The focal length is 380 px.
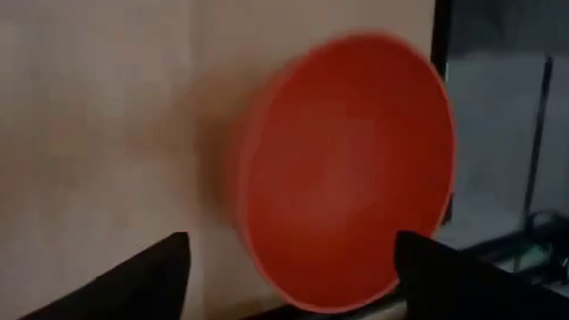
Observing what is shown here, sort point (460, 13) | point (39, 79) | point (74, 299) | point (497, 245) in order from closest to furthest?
point (74, 299) < point (39, 79) < point (460, 13) < point (497, 245)

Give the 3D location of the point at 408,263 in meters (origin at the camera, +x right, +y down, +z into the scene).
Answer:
(0.032, 0.027, 0.098)

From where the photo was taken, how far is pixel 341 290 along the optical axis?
22.7 cm

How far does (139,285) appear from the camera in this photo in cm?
6.7

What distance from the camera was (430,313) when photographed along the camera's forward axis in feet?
0.289

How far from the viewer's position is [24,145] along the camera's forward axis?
0.575ft

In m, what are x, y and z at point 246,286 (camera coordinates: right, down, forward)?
(-0.027, 0.090, 0.259)

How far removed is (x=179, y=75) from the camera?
0.699 feet

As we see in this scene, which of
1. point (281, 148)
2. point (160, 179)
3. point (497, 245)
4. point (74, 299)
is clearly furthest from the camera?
point (497, 245)

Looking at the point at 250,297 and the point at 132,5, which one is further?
the point at 250,297

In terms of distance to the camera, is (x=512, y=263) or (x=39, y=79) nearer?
(x=39, y=79)

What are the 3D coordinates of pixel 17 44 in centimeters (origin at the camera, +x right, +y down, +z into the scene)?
(-12.5, -5.4, 16.9)

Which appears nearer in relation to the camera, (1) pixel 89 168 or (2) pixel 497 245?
(1) pixel 89 168

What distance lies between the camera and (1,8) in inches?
6.46

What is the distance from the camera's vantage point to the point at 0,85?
0.167 meters

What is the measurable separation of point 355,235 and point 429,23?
0.185m

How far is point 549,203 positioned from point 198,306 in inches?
17.93

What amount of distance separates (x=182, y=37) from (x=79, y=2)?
0.176 ft

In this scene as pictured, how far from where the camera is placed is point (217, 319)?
24.9cm

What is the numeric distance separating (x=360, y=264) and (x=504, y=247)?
27.2cm

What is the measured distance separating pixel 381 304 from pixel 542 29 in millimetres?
325

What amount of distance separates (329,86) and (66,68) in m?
0.151

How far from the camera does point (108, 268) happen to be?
205mm
